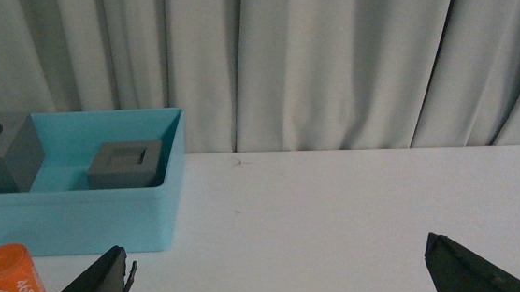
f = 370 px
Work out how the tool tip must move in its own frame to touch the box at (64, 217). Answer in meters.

You'd move 0.205m left, 0.200m down and 0.268m forward.

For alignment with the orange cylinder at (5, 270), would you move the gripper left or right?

Confirmed: left.

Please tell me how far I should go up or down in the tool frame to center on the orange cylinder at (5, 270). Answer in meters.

Go 0.191m down.

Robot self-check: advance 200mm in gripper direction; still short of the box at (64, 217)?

Yes

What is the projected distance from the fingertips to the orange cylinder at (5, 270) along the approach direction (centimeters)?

17.5cm forward.

